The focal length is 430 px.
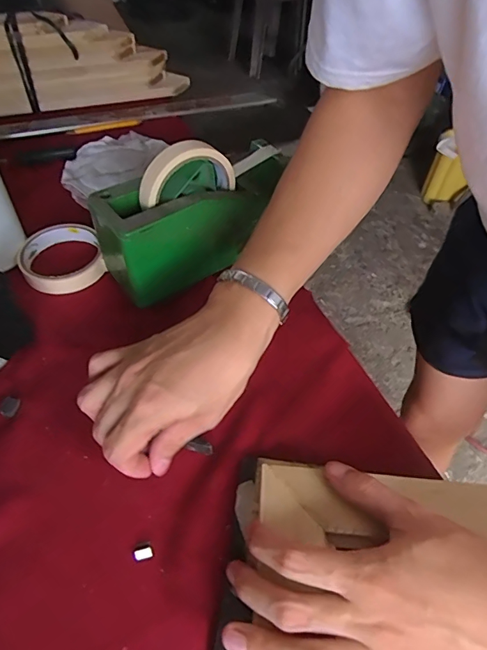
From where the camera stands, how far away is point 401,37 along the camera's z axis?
0.263 m

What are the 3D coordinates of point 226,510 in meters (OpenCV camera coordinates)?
(-0.012, 0.131, 0.306)

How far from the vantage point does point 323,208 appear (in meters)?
0.321

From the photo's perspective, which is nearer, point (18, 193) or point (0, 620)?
point (0, 620)

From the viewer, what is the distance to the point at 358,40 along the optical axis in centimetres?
27.7

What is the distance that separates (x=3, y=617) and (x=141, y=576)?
0.271ft

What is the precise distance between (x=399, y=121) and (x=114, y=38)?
52.5cm

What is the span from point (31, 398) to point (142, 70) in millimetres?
582

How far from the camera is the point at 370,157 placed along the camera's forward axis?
13.12 inches

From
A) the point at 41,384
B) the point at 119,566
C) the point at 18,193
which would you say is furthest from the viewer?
the point at 18,193

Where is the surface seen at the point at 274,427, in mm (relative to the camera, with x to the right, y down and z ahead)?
(25, 82, 348)

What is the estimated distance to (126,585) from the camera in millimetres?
277

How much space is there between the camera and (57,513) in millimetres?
304

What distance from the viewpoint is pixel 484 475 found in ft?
3.585

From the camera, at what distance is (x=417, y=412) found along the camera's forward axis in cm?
62.3

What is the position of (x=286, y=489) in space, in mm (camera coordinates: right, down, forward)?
(29, 111, 293)

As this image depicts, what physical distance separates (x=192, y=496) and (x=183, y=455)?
0.103 ft

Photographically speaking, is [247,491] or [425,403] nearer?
[247,491]

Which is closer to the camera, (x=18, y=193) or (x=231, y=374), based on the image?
(x=231, y=374)

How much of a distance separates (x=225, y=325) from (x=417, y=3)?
21.7 cm

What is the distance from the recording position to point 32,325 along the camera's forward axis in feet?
1.302

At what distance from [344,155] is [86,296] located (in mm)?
280

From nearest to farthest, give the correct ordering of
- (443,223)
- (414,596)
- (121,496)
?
(414,596) < (121,496) < (443,223)
